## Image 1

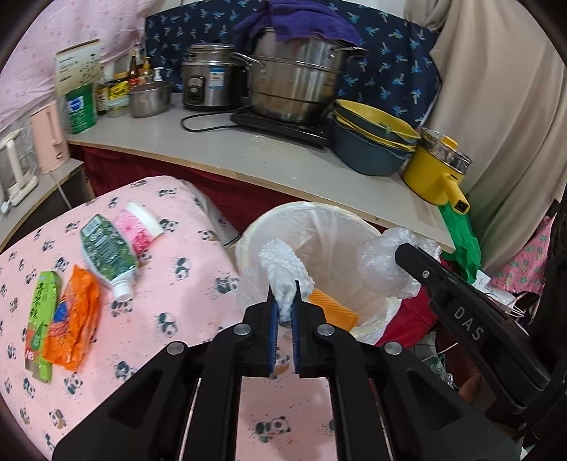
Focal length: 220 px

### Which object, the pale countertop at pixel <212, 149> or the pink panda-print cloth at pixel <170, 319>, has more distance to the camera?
pale countertop

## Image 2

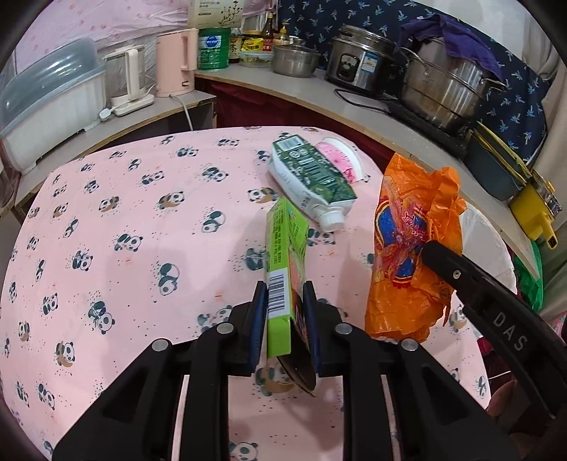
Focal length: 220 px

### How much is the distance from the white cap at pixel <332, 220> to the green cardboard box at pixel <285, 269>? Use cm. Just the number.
12.5

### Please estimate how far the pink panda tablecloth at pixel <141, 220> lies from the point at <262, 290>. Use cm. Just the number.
19.9

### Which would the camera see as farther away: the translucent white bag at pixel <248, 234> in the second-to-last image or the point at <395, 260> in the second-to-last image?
translucent white bag at pixel <248, 234> in the second-to-last image

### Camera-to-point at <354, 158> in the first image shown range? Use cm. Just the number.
48.4

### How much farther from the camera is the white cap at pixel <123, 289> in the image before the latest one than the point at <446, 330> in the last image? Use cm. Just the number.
2.7

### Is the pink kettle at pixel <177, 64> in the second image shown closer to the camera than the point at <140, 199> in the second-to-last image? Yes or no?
No.

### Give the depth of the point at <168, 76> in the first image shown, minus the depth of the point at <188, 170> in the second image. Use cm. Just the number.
54.7

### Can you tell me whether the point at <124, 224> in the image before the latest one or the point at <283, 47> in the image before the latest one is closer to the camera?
point at <124, 224> in the image before the latest one

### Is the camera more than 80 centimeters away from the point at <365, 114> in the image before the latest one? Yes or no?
No.

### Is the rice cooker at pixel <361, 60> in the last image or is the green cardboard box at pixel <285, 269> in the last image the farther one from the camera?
rice cooker

